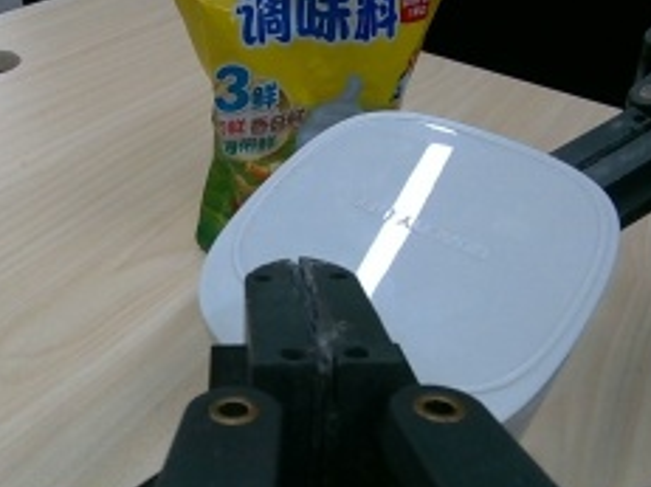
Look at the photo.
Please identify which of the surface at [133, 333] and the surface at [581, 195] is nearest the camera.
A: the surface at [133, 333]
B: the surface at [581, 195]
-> B
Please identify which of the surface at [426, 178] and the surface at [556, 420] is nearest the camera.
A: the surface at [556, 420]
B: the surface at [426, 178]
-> B
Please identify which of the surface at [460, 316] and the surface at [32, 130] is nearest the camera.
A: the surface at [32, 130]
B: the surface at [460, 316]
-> B
